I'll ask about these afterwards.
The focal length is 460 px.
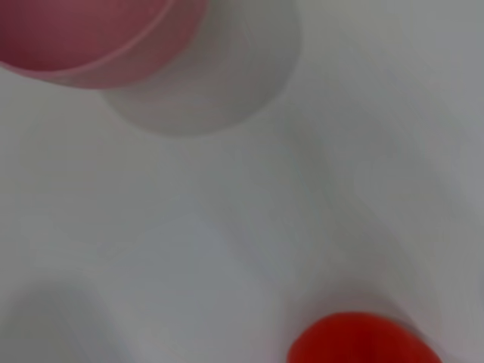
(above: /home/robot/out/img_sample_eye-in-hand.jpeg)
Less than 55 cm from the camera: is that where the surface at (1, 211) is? Yes
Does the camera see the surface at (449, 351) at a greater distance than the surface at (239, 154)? No
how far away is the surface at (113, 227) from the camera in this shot ~31 cm
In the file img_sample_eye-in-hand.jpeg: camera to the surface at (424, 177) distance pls ~28 cm
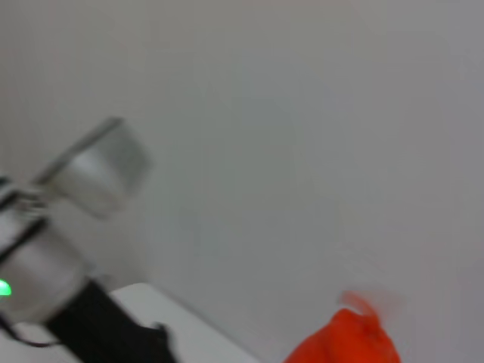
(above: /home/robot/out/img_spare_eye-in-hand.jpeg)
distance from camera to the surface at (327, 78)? ~41 cm
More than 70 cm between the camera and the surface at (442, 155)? No
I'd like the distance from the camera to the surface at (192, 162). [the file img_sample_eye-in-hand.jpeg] ~31 cm
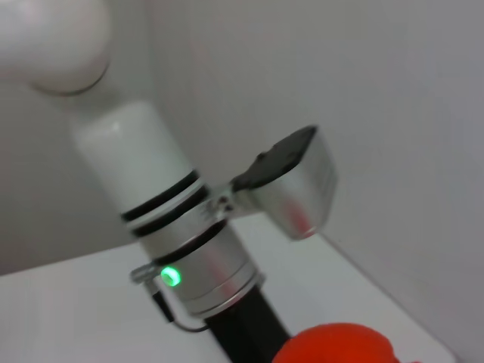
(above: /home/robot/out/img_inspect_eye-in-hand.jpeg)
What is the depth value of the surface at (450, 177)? ~47 cm
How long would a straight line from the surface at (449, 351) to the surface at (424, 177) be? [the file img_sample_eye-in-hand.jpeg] ~10 cm
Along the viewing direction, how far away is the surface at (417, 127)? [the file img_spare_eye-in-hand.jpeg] ~37 cm
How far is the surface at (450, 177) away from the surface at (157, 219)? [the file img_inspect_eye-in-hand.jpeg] ~31 cm
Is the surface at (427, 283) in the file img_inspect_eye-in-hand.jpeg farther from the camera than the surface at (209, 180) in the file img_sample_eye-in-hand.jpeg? Yes
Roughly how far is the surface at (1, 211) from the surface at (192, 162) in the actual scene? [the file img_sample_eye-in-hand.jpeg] ~14 cm
